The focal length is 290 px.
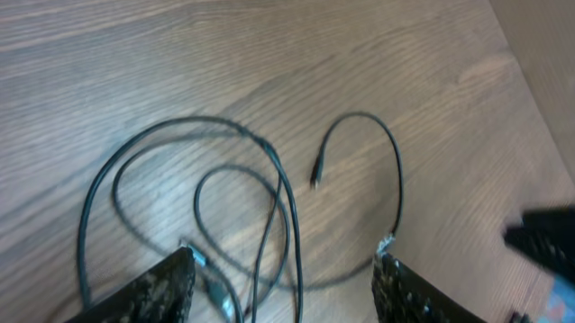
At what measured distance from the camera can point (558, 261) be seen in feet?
0.56

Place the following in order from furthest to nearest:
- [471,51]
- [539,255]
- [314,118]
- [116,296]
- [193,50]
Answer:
1. [471,51]
2. [314,118]
3. [193,50]
4. [539,255]
5. [116,296]

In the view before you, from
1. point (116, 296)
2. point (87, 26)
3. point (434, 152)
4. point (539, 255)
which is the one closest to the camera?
point (116, 296)

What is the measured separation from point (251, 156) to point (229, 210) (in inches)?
2.36

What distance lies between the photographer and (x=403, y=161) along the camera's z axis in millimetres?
408

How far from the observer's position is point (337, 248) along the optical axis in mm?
330

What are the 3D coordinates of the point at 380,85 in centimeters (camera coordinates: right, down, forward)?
(13.2, -10.7, 41.4)

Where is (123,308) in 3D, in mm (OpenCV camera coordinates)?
(-33, 29, 58)

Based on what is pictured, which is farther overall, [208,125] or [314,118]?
[314,118]

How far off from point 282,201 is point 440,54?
15.92 inches

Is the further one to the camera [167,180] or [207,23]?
[207,23]

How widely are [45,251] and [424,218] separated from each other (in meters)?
0.42

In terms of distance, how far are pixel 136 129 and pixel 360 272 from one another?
28.1cm

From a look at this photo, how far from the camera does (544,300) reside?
0.52m

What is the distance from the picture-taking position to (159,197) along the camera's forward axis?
252mm

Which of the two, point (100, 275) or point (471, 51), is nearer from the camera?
point (100, 275)

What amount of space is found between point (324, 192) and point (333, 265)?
0.08 m

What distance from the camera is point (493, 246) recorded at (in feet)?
1.55

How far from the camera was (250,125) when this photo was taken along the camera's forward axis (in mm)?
306

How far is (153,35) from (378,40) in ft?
1.01

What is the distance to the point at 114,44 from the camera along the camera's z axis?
25.7cm

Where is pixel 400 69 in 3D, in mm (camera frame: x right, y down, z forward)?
(172, -140, 442)

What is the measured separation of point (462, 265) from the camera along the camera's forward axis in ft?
1.41
